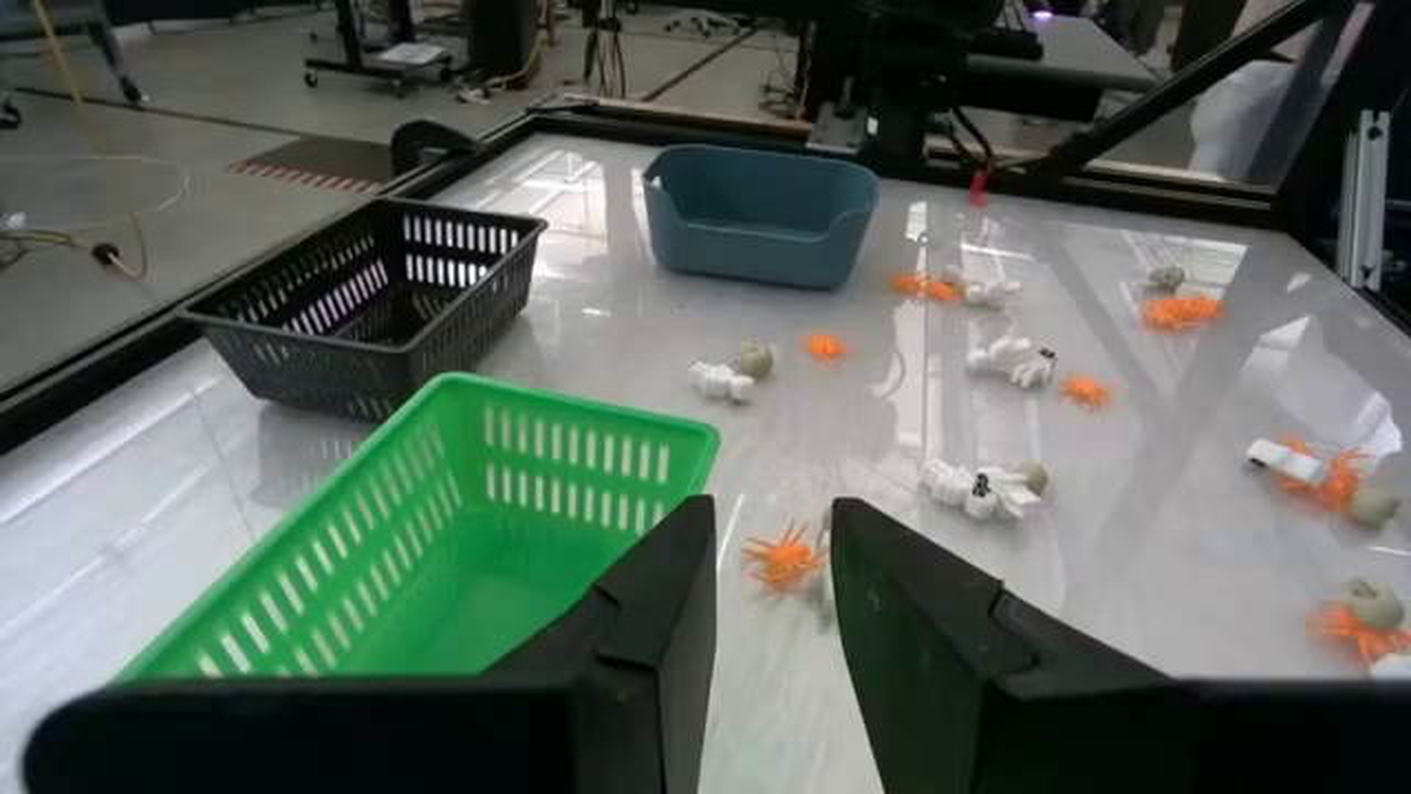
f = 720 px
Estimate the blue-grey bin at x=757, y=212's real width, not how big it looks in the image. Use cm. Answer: 13.9 centimeters.
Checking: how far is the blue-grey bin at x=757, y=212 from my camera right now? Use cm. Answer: 53.8 centimeters.
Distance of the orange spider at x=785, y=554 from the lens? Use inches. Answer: 11.0 inches.
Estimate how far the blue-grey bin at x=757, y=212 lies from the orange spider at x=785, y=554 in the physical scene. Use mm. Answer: 329 millimeters.
